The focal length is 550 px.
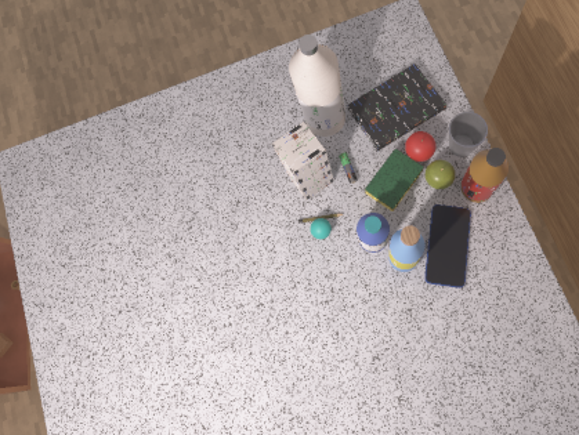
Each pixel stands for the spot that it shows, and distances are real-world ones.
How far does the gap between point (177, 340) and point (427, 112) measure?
2.258ft

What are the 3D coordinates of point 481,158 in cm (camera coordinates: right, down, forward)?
(33.9, -10.5, 94.9)

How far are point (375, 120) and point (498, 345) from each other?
0.50m

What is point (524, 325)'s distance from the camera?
1.03 m

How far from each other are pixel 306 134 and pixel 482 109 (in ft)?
4.31

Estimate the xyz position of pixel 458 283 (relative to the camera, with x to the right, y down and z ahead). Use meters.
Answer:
(0.325, 0.127, 1.055)

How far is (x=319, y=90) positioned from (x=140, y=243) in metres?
0.51

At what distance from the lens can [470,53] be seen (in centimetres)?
210.1

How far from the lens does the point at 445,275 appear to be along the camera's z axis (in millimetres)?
1062

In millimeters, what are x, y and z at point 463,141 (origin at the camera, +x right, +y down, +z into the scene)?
(362, -158, 1118)

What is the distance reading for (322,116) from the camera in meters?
1.07

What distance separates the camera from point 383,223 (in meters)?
1.01

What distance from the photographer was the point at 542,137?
5.459ft

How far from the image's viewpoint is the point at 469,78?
6.821 ft

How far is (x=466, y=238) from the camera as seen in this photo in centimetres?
107.1

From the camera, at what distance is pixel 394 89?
45.42 inches
